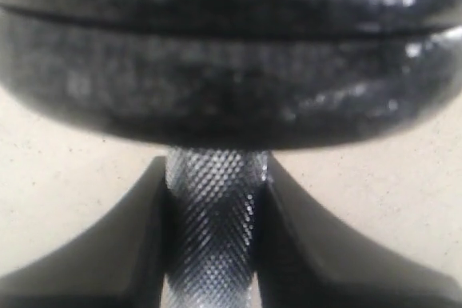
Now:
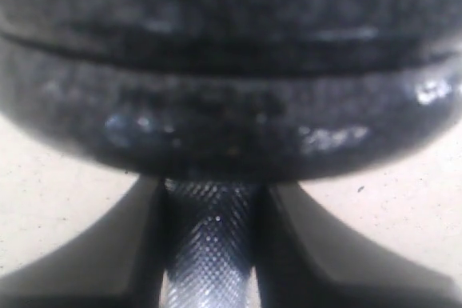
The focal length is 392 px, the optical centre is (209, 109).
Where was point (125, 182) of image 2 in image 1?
hidden
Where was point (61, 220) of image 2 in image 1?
hidden
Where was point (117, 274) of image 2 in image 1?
on the gripper
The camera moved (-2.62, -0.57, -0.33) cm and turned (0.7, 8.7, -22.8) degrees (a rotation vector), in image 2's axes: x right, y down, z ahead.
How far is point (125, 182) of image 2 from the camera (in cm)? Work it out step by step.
Match in image 1: hidden, so can't triangulate
Estimated depth: about 18.3 cm
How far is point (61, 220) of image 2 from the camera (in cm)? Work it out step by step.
Match in image 1: hidden, so can't triangulate
Estimated depth: about 17.6 cm
